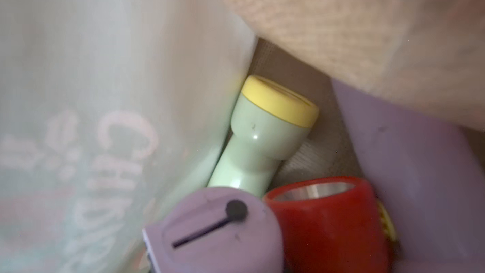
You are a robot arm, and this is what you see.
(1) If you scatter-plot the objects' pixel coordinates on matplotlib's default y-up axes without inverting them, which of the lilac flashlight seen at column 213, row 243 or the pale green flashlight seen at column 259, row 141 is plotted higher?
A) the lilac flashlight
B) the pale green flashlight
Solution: A
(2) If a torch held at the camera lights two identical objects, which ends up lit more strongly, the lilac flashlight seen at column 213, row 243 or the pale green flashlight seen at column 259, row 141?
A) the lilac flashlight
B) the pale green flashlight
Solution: A
